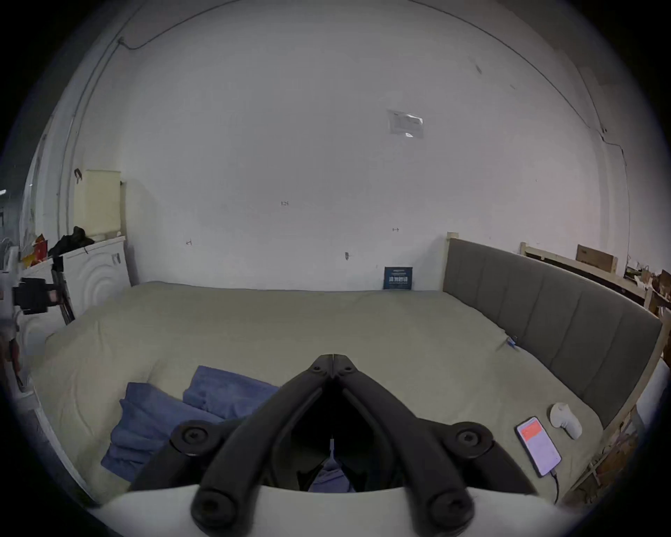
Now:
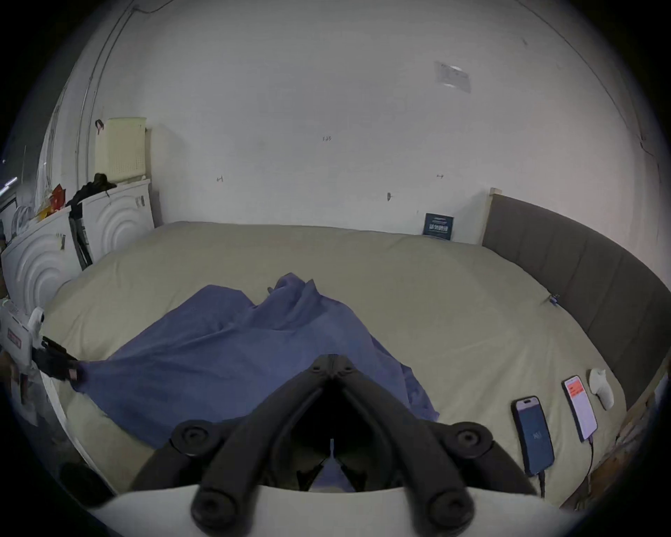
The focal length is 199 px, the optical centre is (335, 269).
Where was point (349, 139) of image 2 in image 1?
[305, 204]
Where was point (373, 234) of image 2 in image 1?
[333, 296]
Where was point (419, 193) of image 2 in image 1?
[376, 250]
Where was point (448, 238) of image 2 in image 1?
[408, 288]
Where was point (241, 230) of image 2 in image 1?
[209, 297]
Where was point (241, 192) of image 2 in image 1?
[209, 256]
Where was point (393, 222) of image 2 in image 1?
[353, 280]
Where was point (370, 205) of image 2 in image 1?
[329, 266]
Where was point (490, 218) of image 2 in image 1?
[448, 263]
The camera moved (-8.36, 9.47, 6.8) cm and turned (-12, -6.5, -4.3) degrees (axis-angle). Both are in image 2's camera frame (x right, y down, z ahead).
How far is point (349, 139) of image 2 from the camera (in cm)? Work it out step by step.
Match in image 1: (305, 204)
Lens distortion: too large to triangulate
Depth ≈ 86.6 cm
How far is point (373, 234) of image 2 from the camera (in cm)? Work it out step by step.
Match in image 1: (333, 296)
Lens distortion: small
Corrected for the turn = (333, 296) rotated by (12, 6.5, 4.3) degrees = (355, 255)
Shift in y = 255 - 234 = 21 px
Pixels from centre = 255 - 269 = -14 px
Depth = (focal length × move down - pixels from centre × move ahead) / shift = (199 × 9.47 - (-14) × 6.8) / 21 = (1884.53 - (-95.2)) / 21 = 1979.73 / 21 = 94.3 cm
